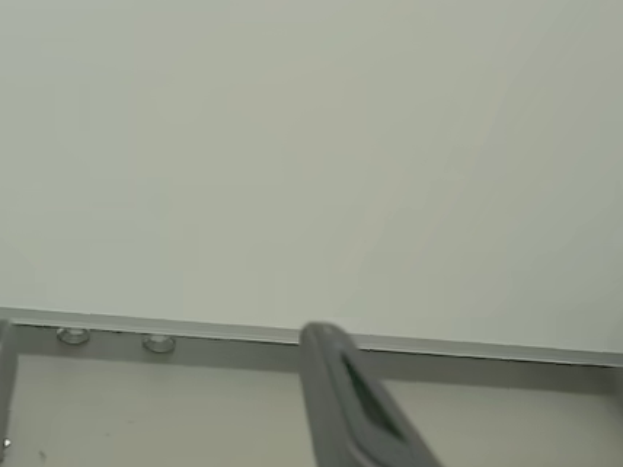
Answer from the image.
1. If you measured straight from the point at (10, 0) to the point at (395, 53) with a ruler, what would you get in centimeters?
31.9
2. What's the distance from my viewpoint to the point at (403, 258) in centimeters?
76.3
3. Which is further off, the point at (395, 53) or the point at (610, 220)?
point at (610, 220)
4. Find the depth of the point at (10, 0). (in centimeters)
54.6
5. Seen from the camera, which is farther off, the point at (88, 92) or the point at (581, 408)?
point at (581, 408)
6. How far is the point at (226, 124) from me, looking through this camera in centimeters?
64.3
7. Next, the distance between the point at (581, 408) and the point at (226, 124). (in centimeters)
56.3
